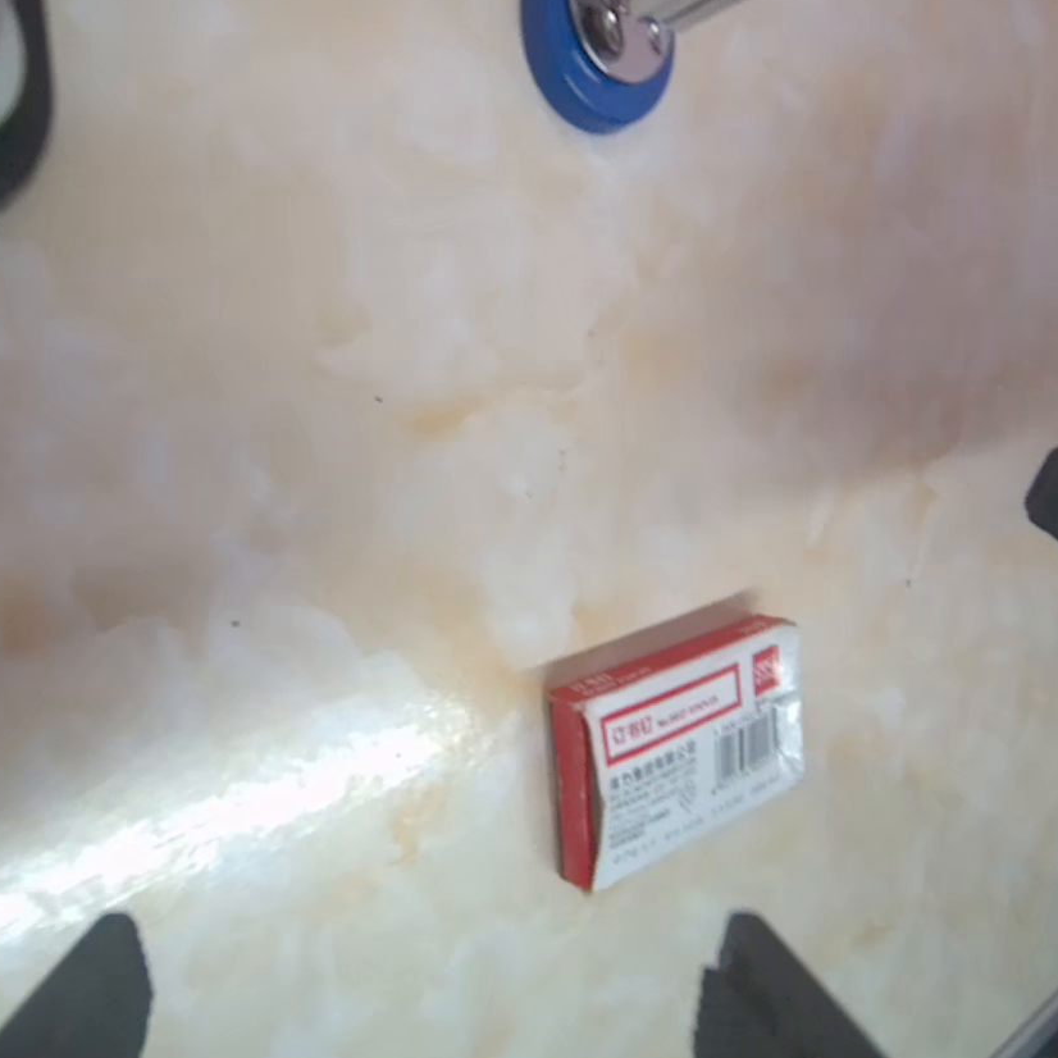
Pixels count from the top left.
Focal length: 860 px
| object width the white-and-red barcoded cardboard box at (680, 732) | 4 cm |
